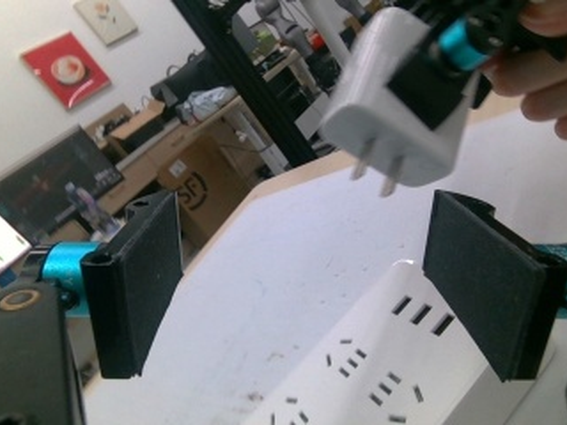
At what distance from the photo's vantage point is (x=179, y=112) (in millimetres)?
2425

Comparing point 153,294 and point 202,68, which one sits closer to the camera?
point 153,294

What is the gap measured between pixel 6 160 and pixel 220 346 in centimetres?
304.3

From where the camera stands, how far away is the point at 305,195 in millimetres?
510

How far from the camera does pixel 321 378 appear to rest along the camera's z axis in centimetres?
20.2

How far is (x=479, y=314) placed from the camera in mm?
88

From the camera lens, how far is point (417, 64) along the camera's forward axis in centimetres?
12.8

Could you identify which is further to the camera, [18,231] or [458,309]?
[18,231]

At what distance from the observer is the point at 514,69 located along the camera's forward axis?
191 millimetres

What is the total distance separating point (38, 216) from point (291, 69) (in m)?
1.885

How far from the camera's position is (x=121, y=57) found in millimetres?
3178

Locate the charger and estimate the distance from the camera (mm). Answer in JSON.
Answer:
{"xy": [374, 100], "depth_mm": 128}

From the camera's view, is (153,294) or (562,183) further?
(562,183)

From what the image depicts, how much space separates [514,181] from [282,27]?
1.992m

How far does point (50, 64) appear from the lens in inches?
112.75

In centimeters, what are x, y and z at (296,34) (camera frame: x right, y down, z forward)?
(6.7, -92.5, 199.6)

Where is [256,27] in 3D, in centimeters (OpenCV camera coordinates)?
(-21.7, -144.5, 298.6)

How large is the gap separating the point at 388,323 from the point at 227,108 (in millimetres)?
2192
